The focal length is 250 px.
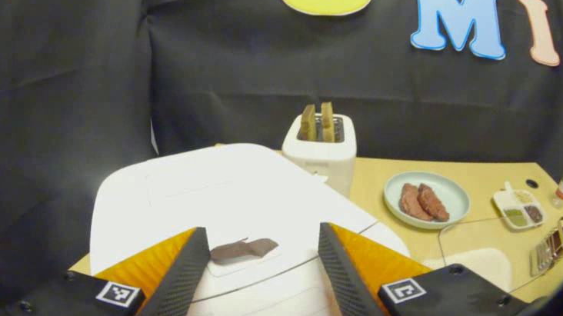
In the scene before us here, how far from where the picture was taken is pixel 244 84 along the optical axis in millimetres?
785

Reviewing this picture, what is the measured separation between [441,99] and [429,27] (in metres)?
0.253

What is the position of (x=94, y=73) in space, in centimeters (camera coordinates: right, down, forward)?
(-64.4, -30.8, 61.6)

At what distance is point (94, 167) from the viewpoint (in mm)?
704

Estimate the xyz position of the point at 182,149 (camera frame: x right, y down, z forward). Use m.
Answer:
(-0.424, -0.033, 0.997)

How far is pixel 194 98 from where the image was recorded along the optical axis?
86.2cm

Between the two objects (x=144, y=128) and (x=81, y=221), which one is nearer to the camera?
(x=81, y=221)

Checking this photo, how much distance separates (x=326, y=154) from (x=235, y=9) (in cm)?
64.1

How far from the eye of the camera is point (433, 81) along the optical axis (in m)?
0.614

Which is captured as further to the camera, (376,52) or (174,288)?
(376,52)

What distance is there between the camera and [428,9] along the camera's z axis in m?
0.506

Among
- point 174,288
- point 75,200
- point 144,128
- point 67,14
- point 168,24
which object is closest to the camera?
point 174,288

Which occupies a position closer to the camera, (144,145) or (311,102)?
(311,102)

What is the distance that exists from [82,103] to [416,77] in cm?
108.3

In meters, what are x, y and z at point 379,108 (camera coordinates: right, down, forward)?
(0.309, -0.164, 0.710)

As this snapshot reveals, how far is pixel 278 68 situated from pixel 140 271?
2.458 ft

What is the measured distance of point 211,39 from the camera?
29.13 inches

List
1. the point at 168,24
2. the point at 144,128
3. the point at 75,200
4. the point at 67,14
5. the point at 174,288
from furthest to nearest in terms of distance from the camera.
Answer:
the point at 144,128 → the point at 168,24 → the point at 75,200 → the point at 67,14 → the point at 174,288

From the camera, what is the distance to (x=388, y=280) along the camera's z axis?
3.52 inches

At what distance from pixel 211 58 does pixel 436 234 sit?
2.925 ft

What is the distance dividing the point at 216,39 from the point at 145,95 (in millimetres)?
412

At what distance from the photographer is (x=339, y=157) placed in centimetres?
43.0

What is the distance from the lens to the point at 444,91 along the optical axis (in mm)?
614
